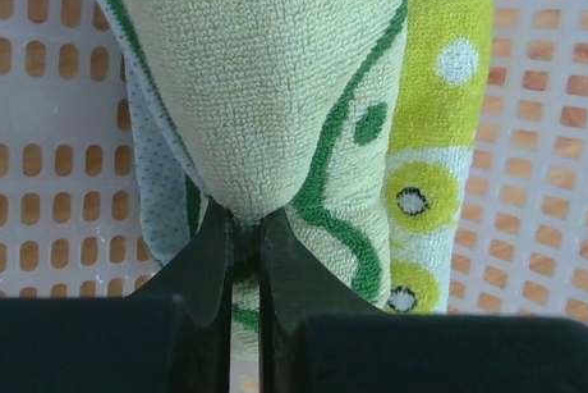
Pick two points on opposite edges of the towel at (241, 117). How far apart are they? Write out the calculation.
Physical span: about 7.2 cm
Edge pixels: (131, 128), (395, 104)
Span in pixels = sqrt((395 - 131)^2 + (128 - 104)^2) = 265 px
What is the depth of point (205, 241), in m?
0.11
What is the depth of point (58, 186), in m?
0.17
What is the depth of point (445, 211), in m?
0.17
